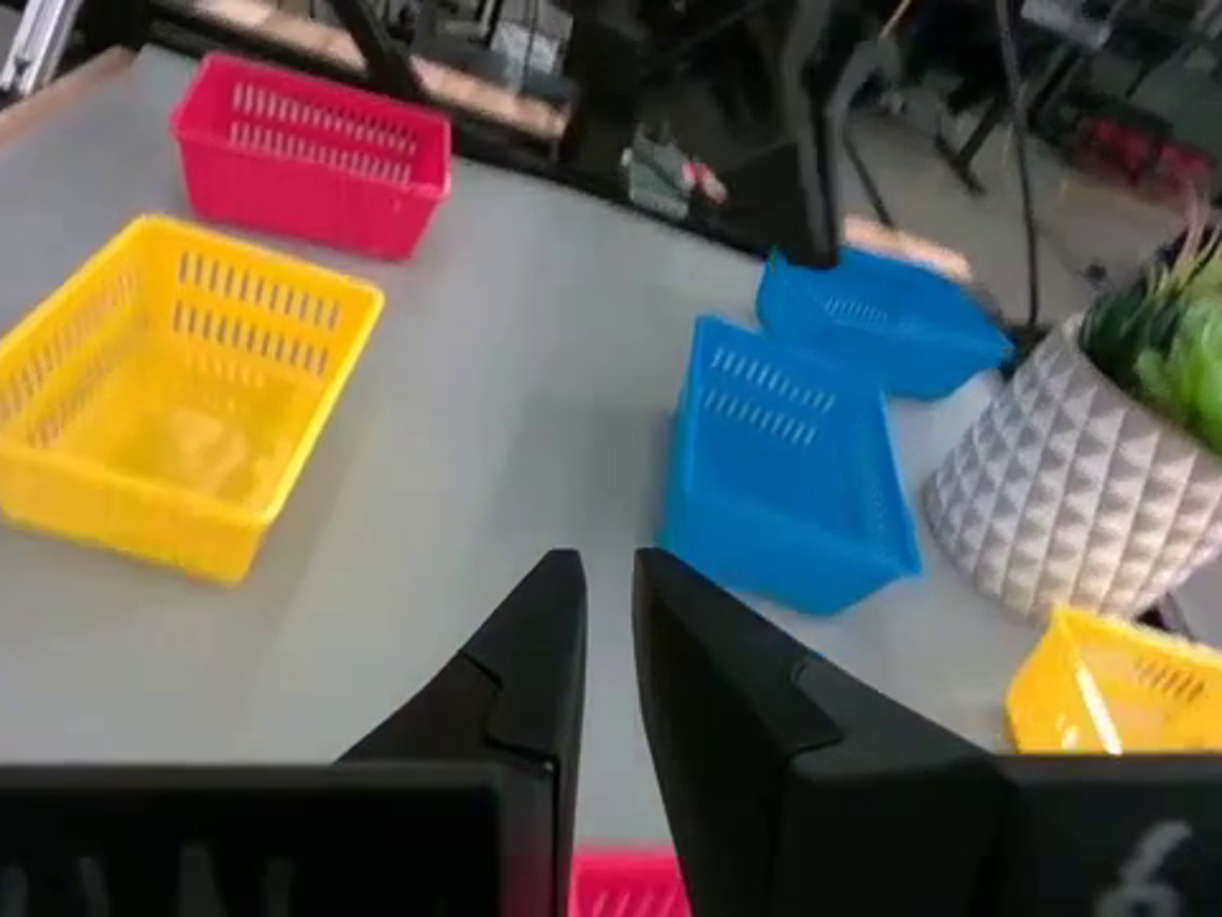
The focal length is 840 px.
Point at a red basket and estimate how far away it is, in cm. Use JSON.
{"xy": [329, 141], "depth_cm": 53.9}
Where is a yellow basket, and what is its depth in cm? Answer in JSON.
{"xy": [131, 419], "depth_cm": 35.0}
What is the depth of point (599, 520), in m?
0.393
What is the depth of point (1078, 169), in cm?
405.8
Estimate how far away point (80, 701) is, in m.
0.262
